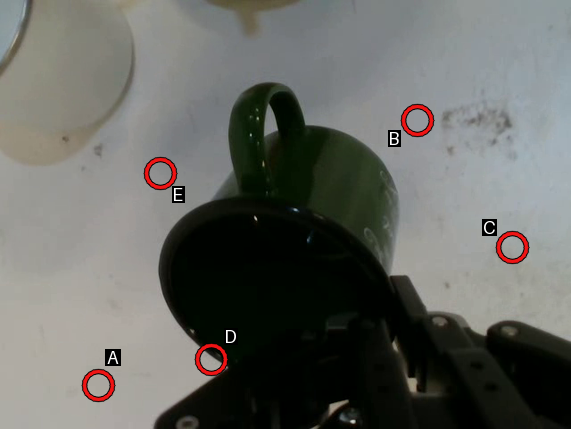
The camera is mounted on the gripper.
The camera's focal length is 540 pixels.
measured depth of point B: 29 centimeters.
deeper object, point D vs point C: Point D.
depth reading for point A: 35 centimeters.
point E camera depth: 34 centimeters.
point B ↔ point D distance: 18 centimeters.
